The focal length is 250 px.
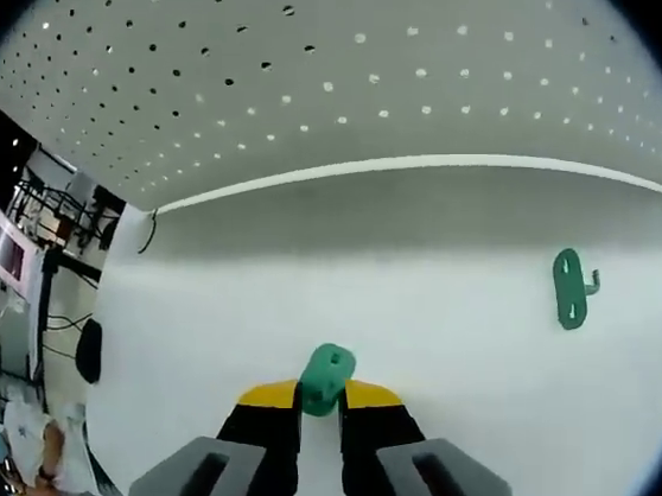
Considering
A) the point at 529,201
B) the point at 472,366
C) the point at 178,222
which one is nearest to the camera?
the point at 472,366

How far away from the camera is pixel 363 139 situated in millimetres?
155

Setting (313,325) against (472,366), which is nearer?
(472,366)

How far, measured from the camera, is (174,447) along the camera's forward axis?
0.442 ft

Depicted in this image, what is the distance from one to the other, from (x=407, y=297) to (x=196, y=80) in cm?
18.0

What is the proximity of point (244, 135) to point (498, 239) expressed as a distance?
0.180m

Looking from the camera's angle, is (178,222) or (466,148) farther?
(178,222)

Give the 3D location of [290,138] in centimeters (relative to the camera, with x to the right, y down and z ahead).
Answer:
(-2.7, -7.6, 15.9)

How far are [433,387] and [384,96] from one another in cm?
16.1

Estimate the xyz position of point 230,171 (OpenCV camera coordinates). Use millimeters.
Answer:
(-85, -67, 196)

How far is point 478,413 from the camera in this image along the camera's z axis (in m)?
0.094

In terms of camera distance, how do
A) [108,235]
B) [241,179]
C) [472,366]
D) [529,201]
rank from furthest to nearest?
[108,235] → [241,179] → [529,201] → [472,366]

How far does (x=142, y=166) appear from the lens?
0.599ft

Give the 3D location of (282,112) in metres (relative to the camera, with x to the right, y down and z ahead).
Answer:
(-0.029, -0.085, 0.138)

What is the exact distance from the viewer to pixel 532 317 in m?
0.104

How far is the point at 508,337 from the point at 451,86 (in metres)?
0.140

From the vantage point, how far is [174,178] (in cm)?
20.4

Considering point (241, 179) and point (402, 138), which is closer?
point (402, 138)

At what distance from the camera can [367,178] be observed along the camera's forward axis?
17.7cm

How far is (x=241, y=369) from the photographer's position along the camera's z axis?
0.149 m

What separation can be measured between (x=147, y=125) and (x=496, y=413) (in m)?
0.296

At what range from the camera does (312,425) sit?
12.0cm

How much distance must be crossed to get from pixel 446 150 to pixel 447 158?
0.013 metres
